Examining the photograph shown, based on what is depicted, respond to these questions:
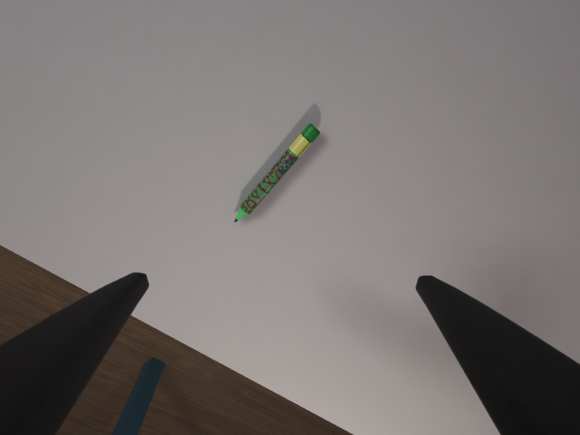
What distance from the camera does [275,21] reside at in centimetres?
15.0

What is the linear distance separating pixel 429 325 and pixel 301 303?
0.451ft

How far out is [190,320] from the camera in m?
0.254

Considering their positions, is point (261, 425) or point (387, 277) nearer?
point (387, 277)

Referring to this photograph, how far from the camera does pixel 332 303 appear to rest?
9.96 inches

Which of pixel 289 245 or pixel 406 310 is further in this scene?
pixel 406 310

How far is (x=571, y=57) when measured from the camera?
16.6cm

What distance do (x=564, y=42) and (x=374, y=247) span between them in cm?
17.4

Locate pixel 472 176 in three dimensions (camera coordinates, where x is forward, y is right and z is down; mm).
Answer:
(200, 137, -31)

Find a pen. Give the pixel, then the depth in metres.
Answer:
(278, 170), 0.181 metres

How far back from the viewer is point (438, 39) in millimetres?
158

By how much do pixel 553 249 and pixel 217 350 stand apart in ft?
1.076

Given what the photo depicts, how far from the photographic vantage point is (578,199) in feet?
0.702

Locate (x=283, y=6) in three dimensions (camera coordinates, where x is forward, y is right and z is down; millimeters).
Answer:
(148, -4, -116)

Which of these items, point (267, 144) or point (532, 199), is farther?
point (532, 199)

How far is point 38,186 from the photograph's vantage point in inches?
7.37

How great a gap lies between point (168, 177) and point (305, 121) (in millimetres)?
103

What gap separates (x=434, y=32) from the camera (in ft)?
0.514
